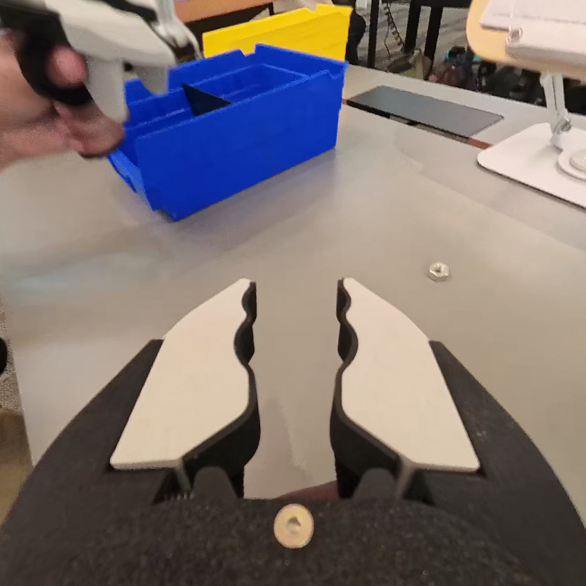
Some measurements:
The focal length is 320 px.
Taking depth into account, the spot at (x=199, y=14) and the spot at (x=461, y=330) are 76.7 centimetres apart.
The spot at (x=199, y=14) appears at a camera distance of 65.2 centimetres.
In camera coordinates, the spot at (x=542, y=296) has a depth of 26.4 centimetres.
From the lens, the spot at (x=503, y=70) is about 234.3 centimetres away.
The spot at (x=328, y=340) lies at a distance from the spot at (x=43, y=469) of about 21.2 centimetres.
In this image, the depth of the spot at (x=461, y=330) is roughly 25.0 centimetres.
